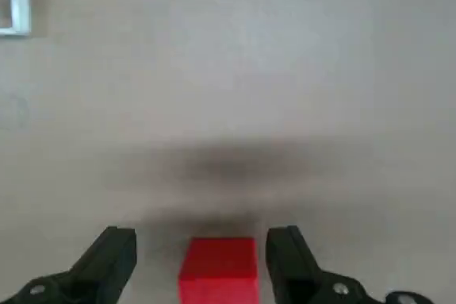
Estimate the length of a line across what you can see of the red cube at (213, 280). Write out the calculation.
Physical span ≈ 4.6 cm
Opposite edges: (178, 280), (258, 280)
Span in pixels = 258 - 178 = 80 px
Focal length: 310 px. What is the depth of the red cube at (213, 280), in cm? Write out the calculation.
Distance = focal length × physical span / span in pixels = 310 × 4.6 / 80 = 17.8 cm
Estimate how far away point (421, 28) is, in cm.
20.6
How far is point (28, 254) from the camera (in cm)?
24.0
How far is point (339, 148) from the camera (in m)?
0.218
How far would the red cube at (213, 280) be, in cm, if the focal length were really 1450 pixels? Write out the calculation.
Distance = focal length × physical span / span in pixels = 1450 × 4.6 / 80 = 83.4 cm
